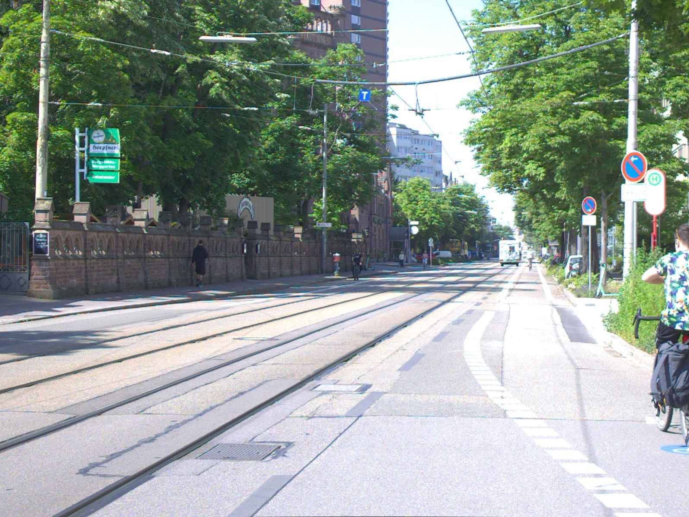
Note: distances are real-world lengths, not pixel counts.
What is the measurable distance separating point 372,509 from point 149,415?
5242 mm

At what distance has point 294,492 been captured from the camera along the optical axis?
9.10m

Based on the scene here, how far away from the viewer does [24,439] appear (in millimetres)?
11975

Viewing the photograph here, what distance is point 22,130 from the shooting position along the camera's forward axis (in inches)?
2143

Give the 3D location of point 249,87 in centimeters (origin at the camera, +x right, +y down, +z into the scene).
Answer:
(-457, -817, 7115)

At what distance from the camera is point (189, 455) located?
36.7ft

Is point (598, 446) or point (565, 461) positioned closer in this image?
point (565, 461)

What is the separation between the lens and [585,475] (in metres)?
9.88

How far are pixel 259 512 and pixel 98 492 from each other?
52.9 inches

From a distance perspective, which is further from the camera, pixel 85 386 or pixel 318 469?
pixel 85 386

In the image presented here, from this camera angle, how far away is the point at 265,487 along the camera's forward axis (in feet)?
31.2

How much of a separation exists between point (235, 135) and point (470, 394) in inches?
2160

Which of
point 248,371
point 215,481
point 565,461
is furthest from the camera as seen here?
point 248,371

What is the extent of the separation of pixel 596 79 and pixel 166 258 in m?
16.6

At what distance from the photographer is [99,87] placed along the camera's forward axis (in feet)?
155

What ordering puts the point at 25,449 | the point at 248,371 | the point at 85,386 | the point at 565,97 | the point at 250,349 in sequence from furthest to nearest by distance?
the point at 565,97 → the point at 250,349 → the point at 248,371 → the point at 85,386 → the point at 25,449

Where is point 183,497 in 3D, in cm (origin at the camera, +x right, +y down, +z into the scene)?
(-99, 145, 905)

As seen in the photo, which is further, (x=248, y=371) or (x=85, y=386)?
(x=248, y=371)

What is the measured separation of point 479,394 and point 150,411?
374cm

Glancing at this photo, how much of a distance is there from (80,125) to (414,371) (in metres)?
31.1

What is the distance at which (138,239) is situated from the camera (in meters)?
50.4

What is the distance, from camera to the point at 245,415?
45.0 ft

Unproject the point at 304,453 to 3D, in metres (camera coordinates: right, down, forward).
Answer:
(-0.30, 1.47, 11.15)
